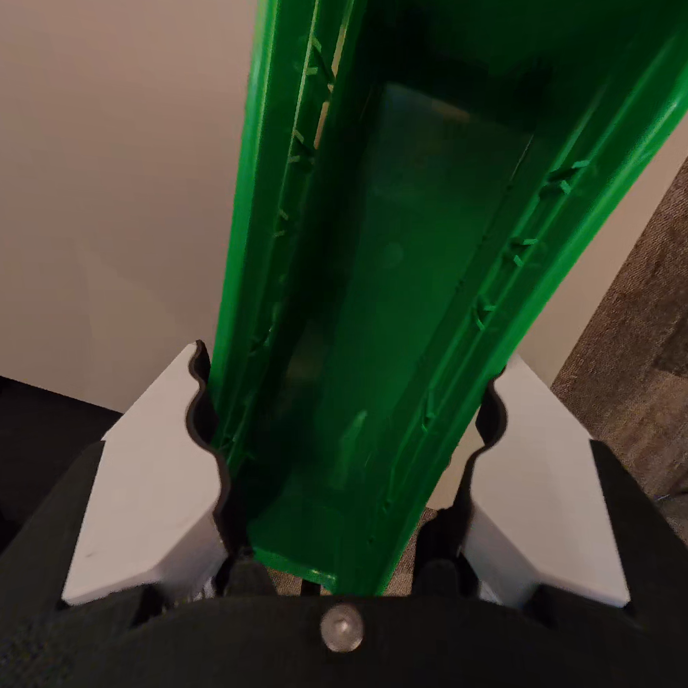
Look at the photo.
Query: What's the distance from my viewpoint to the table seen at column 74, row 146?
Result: 33 centimetres
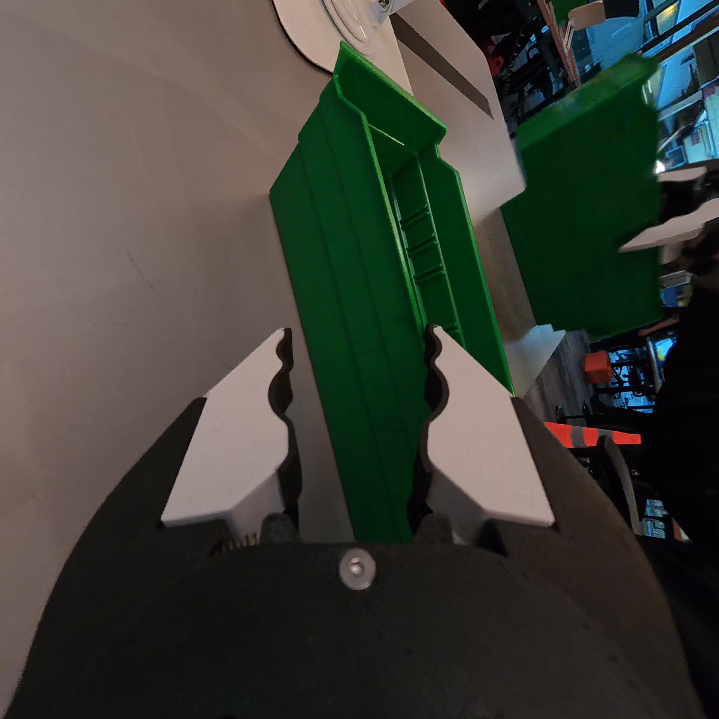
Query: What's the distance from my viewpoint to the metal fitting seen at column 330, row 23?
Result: 31 centimetres
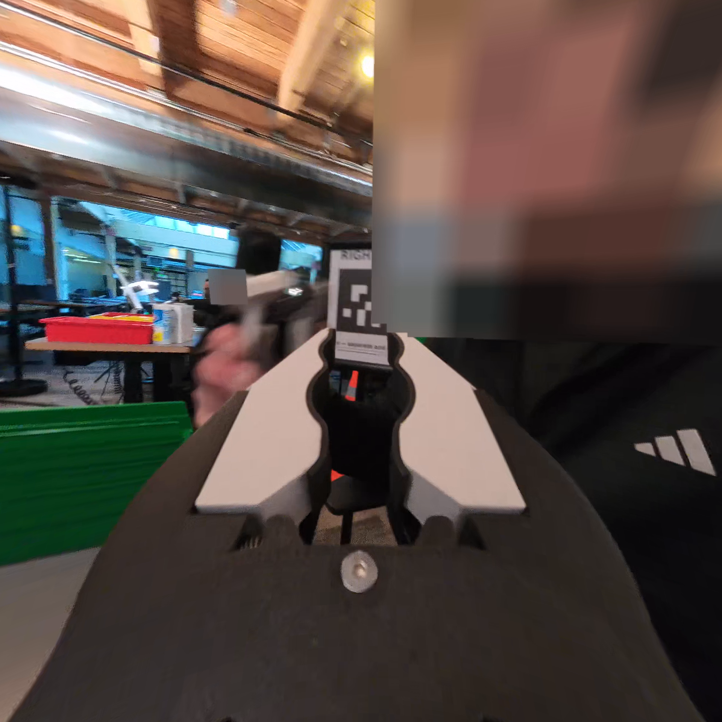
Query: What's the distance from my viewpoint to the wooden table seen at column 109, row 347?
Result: 147 centimetres
